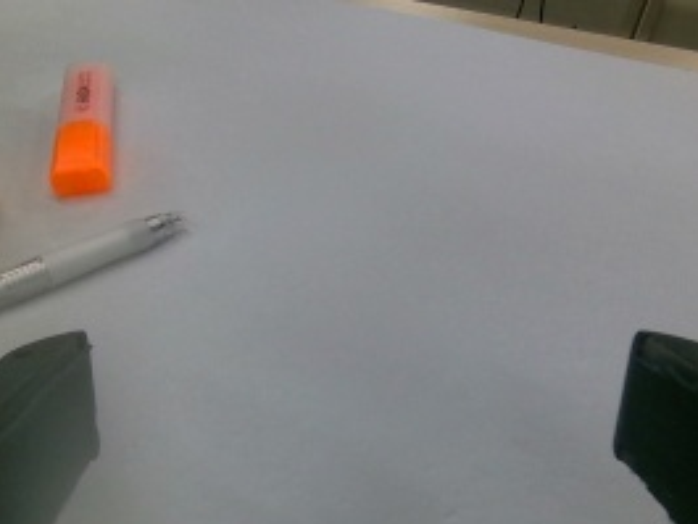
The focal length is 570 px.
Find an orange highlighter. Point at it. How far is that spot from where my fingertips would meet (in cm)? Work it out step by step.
Where the fingertips would meet: pixel (347, 348), depth ≈ 11.2 cm
Orange highlighter: pixel (82, 135), depth ≈ 25.0 cm
Ahead = object depth - fingertip depth = 25.0 - 11.2 = 13.8 cm
Right of the fingertips ≈ -10.5 cm
Down from the fingertips ≈ -8.5 cm
Straight-line distance = √(ahead² + right² + down²) = √(13.8² + (-10.5)² + (-8.5)²) = 19.3 cm
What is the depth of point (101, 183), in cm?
23.8
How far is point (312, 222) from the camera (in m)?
0.22
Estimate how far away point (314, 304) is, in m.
0.19
